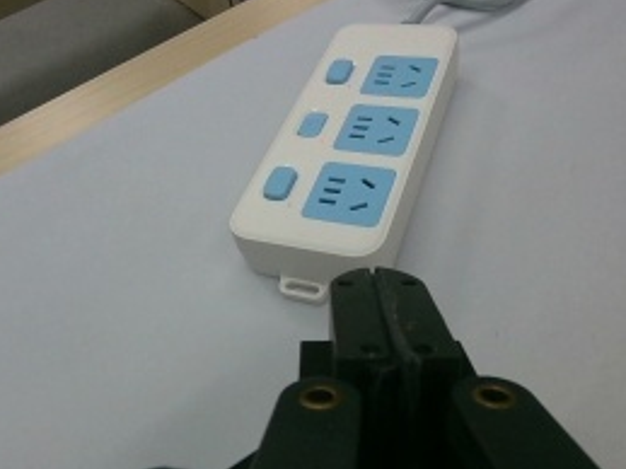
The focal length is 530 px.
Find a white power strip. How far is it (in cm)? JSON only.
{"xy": [325, 204], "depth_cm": 22.7}
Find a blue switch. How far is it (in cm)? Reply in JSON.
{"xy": [283, 177], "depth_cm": 23.8}
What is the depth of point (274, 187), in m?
0.236
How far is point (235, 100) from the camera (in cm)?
33.7
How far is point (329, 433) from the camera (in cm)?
6.3
